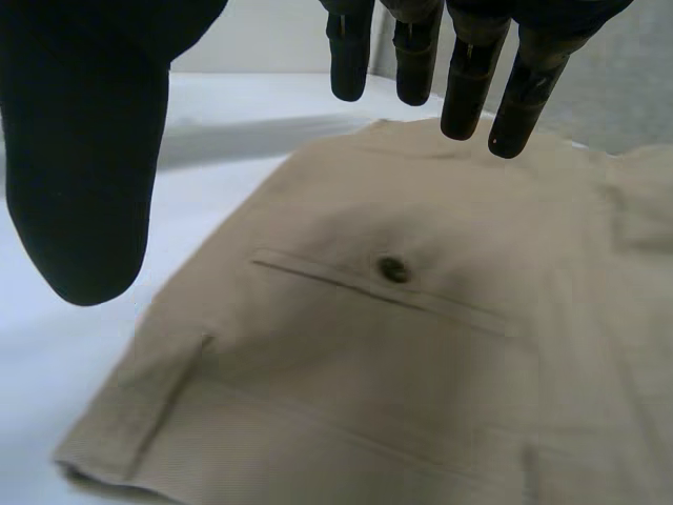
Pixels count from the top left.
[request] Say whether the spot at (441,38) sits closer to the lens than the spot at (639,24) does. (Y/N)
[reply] N.
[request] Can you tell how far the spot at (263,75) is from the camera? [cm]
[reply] About 70.2 centimetres.
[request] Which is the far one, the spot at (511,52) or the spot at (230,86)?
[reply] The spot at (511,52).
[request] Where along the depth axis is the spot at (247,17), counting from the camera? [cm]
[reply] About 65.5 centimetres.
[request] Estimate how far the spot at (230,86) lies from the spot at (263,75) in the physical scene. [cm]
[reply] About 12.8 centimetres.
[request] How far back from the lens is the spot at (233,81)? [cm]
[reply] About 62.9 centimetres.
